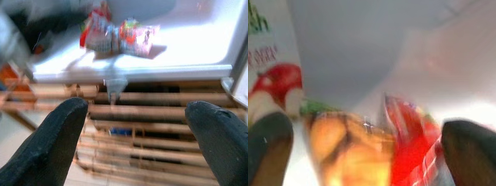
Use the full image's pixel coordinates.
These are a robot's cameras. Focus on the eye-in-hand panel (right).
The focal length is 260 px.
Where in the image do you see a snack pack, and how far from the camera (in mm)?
(366,177), 128 mm

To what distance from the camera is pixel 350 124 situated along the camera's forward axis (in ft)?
0.51

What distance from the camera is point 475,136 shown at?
0.263 feet

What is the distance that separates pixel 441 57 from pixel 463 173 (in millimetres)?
269

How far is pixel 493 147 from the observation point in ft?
0.24

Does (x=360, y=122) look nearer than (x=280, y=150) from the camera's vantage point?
No

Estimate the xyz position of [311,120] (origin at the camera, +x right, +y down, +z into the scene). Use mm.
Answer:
(-39, 18, 164)

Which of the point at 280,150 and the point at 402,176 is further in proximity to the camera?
the point at 402,176

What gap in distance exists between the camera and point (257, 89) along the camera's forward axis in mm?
174

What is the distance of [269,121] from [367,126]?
0.270 ft

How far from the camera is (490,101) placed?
0.30 m

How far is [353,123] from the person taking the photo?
15.6 centimetres

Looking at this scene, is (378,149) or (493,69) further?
(493,69)

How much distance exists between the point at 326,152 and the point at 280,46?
8.6 centimetres

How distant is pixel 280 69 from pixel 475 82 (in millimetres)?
228

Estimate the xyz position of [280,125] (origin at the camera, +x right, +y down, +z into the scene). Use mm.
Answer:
(-30, 11, 83)

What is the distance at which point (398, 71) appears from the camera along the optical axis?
320 mm

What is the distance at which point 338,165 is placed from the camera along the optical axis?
0.442 feet
